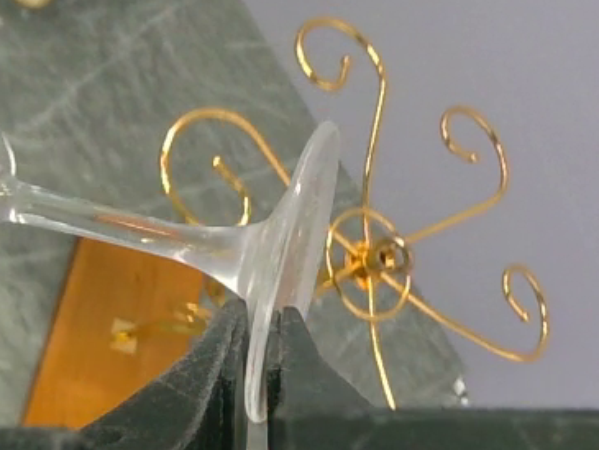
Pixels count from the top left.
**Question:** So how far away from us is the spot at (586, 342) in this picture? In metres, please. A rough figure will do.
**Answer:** 0.68 metres, roughly.

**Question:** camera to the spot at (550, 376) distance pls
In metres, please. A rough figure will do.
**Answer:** Around 0.74 metres.

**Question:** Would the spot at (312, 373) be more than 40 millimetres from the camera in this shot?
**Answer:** yes

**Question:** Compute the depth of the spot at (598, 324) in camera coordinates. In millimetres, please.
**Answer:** The depth is 663 millimetres.

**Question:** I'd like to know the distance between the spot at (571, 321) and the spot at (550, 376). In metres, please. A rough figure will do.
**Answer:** About 0.09 metres.

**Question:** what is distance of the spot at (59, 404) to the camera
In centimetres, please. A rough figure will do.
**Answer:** Close to 50 centimetres.

